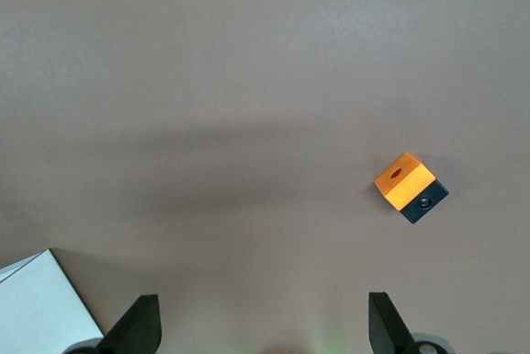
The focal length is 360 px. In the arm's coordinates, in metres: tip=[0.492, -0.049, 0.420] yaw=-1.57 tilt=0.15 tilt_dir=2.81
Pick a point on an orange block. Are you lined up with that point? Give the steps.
Orange block: pixel (402, 181)
Where the gripper would land: (291, 138)
Error right in the image ≈ 0.161 m
Error up in the image ≈ -0.049 m
Image right, in the arm's axes = (cos(yaw), sin(yaw)) = (cos(-1.57), sin(-1.57)) = (0.001, -1.000)
Image up, in the arm's axes = (-sin(yaw), cos(yaw)) = (1.000, 0.001)
Move = error right × image right + error up × image up = 0.161 × (0.001, -1.000) + (-0.049) × (1.000, 0.001) = (-0.049, -0.161) m
New position = tip + move = (0.492, -0.049) + (-0.049, -0.161) = (0.443, -0.210) m
Length of the move = √((-0.049)² + (-0.161)²) = 0.168 m
Lined up (within 0.02 m)? 0.168 ≥ 0.02, so no
